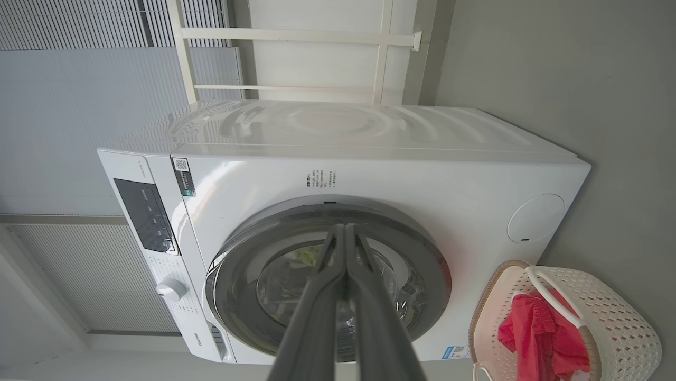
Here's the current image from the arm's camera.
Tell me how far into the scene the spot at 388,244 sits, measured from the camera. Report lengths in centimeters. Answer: 41.4 cm
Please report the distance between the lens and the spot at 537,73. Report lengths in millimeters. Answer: 511 mm
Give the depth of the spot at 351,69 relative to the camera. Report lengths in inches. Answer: 40.0 in
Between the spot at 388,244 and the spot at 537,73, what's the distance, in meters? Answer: 0.470 m
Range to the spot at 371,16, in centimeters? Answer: 95.4 cm
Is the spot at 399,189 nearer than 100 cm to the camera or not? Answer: Yes
